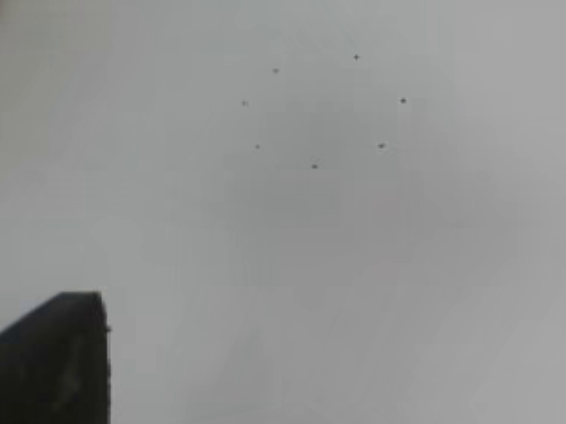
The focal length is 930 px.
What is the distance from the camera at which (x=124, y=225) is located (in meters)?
0.456

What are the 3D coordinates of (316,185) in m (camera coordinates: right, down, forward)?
(0.016, -0.013, 0.462)

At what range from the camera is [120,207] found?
0.464 meters

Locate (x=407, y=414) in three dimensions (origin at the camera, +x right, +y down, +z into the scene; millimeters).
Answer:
(50, 81, 381)

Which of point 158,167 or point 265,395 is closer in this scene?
point 265,395

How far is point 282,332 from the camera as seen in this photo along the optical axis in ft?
1.348

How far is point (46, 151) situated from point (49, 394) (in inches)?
15.70

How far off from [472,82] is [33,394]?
426mm

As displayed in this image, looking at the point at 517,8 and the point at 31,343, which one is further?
the point at 517,8

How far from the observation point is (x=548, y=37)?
1.704 ft

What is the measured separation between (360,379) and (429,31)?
227 millimetres

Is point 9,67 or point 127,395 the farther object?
point 9,67

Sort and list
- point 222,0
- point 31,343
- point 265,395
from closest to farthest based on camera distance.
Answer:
point 31,343 < point 265,395 < point 222,0

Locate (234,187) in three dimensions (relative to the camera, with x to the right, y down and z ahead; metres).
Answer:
(-0.023, -0.012, 0.466)

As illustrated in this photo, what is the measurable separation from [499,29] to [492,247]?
16.0 centimetres

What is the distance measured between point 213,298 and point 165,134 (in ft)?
0.352

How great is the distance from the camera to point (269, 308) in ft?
1.376

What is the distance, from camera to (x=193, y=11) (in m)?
0.556

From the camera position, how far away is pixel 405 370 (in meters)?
0.394

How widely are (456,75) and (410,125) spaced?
4.8cm

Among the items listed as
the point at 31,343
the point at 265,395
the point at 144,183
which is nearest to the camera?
the point at 31,343

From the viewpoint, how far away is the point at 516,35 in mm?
522

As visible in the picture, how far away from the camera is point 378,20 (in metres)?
0.539
